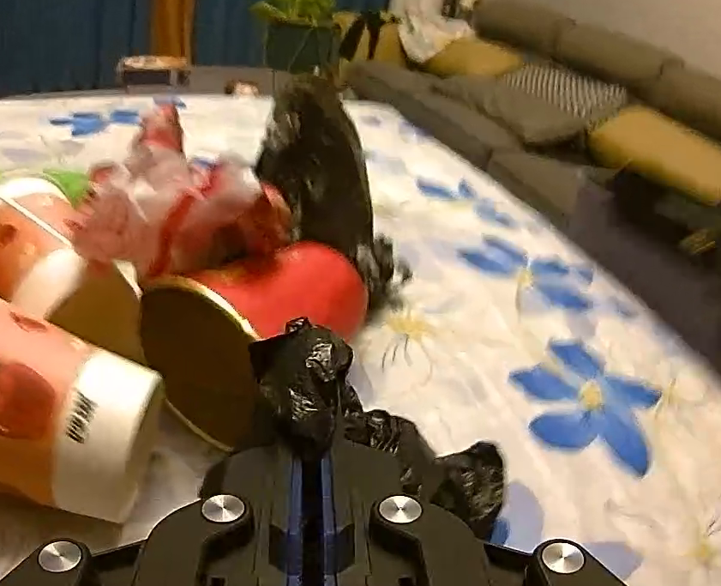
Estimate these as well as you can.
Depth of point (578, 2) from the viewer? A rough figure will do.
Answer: 229 centimetres.
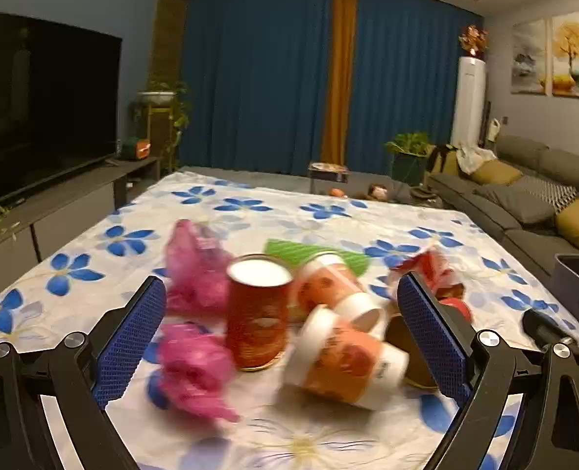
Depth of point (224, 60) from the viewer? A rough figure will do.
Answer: 289 centimetres.
